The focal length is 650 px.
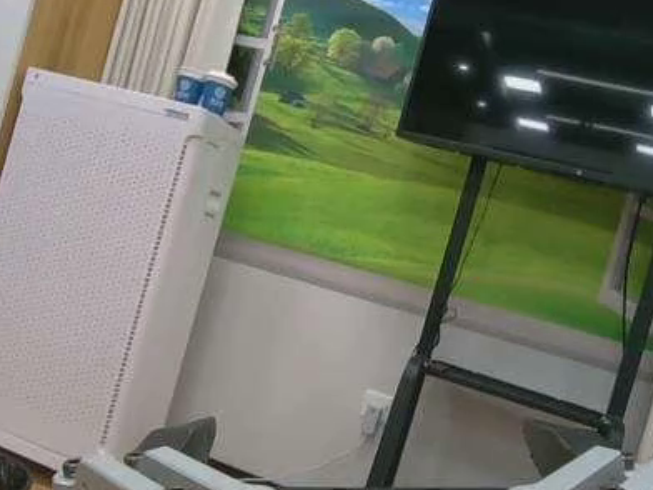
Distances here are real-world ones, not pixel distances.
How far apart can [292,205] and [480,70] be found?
0.714 m

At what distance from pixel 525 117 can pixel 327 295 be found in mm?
789

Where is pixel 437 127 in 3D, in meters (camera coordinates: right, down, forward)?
(0.293, -0.310, 1.744)

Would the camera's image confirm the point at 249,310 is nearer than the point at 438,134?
No

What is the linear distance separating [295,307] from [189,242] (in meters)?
0.448

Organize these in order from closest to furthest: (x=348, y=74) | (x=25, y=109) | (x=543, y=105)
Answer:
(x=543, y=105) → (x=25, y=109) → (x=348, y=74)

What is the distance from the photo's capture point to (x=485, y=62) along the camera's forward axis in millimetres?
1721

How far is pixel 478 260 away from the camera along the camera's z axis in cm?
192.0

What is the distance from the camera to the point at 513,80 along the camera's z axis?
1.696 meters

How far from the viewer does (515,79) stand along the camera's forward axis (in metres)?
1.694

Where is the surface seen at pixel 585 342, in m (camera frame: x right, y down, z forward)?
(0.733, 0.277, 1.817)

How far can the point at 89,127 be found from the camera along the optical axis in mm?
1749

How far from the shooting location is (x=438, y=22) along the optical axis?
1767 millimetres

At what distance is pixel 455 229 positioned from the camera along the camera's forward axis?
1825 millimetres

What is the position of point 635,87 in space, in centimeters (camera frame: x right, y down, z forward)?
(75.9, -38.6, 160.5)

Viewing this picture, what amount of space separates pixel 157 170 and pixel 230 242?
50.8 centimetres

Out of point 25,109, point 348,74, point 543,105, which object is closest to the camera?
point 543,105

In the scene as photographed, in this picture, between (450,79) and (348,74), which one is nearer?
(450,79)

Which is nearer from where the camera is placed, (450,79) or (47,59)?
(450,79)

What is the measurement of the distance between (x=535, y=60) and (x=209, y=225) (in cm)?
97.8

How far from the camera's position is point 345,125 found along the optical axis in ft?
6.801

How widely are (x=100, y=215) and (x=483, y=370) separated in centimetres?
115.0

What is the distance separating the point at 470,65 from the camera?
5.683 feet
